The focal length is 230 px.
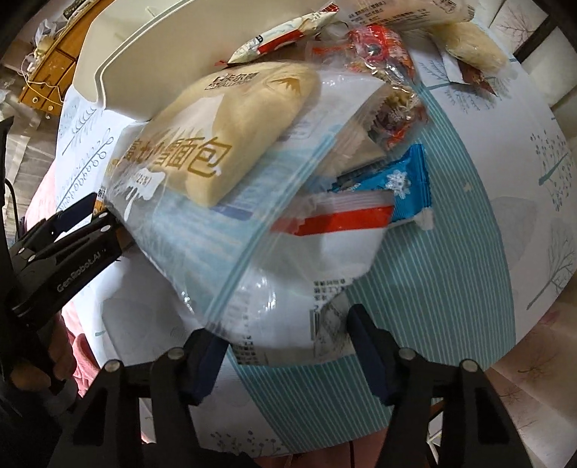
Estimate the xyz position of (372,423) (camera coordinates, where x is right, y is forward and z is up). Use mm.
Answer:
(68, 131, -153)

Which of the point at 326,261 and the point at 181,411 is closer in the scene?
the point at 181,411

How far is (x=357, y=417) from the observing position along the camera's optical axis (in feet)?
0.437

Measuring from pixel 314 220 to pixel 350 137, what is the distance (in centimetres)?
4.1

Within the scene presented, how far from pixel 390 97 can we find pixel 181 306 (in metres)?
0.205

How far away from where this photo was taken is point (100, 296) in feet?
0.575

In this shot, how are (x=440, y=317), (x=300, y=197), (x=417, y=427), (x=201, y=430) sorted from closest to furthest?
(x=417, y=427)
(x=300, y=197)
(x=440, y=317)
(x=201, y=430)

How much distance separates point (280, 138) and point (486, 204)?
15.7cm

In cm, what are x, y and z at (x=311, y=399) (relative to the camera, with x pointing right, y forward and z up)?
(1.7, 14.0, -12.3)

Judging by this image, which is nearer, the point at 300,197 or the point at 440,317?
the point at 300,197

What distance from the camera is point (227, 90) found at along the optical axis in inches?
4.17

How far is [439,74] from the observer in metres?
0.134

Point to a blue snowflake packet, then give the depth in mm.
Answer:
[399,184], 109 mm

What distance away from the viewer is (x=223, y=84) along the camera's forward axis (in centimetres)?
11.2

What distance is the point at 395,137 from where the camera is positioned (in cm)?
12.7

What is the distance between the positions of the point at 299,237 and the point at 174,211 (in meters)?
0.050

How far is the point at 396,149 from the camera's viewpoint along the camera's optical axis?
0.451 ft

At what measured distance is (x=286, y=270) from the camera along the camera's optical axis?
0.270 feet
